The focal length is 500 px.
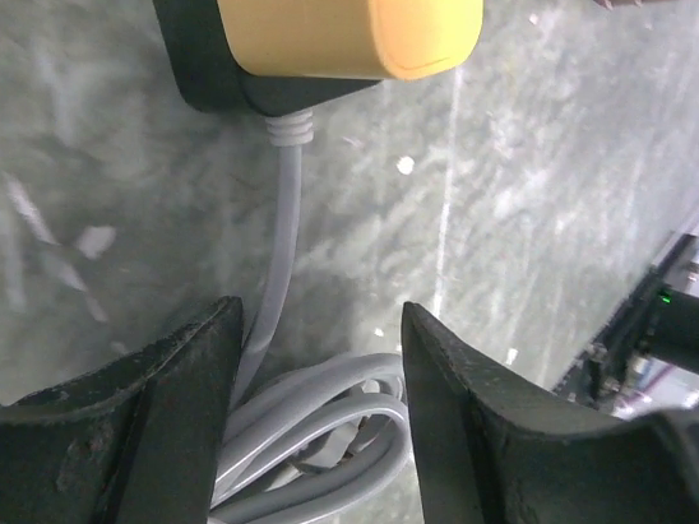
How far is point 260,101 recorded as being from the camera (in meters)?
0.110

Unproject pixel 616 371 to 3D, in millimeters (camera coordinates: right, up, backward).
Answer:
(221, -91, -416)

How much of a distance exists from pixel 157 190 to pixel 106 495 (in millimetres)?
78

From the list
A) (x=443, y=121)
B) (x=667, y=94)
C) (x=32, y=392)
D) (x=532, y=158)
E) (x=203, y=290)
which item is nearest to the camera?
(x=32, y=392)

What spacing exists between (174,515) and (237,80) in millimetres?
89

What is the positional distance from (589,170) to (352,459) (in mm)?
227

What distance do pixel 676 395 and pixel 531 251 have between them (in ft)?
1.727

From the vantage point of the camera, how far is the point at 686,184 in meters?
0.444

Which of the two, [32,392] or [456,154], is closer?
[32,392]

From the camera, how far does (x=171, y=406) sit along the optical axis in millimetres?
94

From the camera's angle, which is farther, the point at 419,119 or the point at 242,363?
the point at 419,119

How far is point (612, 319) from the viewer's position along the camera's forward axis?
0.403 meters

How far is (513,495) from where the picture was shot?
0.209ft

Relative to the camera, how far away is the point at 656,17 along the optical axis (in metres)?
0.306

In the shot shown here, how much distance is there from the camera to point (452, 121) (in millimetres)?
200

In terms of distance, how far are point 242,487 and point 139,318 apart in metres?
0.061

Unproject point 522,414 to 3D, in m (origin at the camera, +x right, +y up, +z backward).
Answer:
(0.024, -0.022, -0.071)

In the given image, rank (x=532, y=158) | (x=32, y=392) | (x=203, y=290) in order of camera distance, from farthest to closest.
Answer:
(x=532, y=158) → (x=203, y=290) → (x=32, y=392)

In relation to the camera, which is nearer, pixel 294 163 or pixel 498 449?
pixel 498 449

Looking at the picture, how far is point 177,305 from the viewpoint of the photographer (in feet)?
0.465

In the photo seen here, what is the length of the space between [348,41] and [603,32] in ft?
0.802

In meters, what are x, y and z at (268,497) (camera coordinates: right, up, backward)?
(-0.026, -0.075, -0.158)

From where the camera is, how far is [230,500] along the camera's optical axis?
159 mm
